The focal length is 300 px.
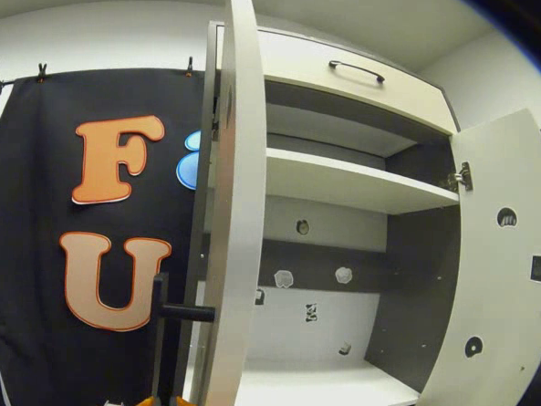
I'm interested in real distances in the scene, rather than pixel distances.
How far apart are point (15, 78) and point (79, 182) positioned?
614 mm

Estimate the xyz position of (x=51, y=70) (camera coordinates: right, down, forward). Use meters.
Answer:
(-0.704, -0.613, 0.752)

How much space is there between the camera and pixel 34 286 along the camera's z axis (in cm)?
61.9

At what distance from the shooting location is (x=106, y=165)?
0.739 meters

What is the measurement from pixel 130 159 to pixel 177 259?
1.170 ft

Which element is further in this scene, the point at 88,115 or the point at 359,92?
the point at 88,115

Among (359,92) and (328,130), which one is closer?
(359,92)

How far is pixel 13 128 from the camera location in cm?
65.3

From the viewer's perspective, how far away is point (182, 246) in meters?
0.761

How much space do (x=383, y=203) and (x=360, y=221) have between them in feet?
0.374

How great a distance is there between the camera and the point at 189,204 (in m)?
0.792

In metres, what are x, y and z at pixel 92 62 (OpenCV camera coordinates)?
(-0.553, -0.617, 0.803)

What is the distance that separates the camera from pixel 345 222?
2.470ft

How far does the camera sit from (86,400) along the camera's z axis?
587 mm

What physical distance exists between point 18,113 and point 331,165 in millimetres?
960

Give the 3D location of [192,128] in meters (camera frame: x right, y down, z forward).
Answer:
(-0.214, -0.260, 0.836)

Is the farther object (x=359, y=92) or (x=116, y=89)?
(x=116, y=89)

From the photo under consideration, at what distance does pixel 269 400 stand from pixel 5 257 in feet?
2.747

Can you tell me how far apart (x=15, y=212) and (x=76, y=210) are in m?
0.206

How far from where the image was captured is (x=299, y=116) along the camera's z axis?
0.617m

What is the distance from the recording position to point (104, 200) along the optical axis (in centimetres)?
72.0
